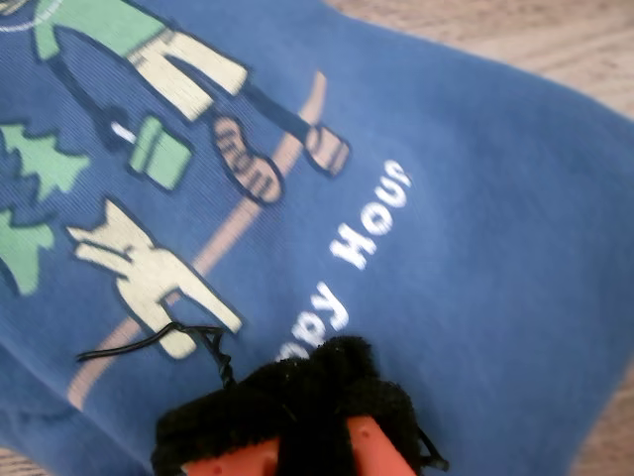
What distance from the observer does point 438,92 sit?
4.13 inches

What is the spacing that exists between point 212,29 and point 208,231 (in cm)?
6.8

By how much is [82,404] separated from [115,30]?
127 millimetres

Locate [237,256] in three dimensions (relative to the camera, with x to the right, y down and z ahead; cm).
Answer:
(-1.7, 0.6, 10.9)

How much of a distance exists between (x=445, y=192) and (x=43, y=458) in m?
0.158

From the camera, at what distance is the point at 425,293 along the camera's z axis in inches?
4.08

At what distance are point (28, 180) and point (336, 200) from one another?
0.351 feet

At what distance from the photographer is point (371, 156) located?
10.8 cm

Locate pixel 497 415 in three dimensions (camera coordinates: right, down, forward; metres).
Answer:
(0.062, 0.053, 0.100)

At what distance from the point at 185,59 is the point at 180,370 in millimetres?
104

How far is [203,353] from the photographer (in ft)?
0.364

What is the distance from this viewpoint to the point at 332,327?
0.106 metres

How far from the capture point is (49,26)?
0.391ft

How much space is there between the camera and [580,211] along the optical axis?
9.7 centimetres

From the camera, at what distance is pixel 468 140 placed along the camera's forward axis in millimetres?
104

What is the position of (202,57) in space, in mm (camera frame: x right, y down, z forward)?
(-29, -60, 114)

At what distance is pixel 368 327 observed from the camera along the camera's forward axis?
0.104 metres

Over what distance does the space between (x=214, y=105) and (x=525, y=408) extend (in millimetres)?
134
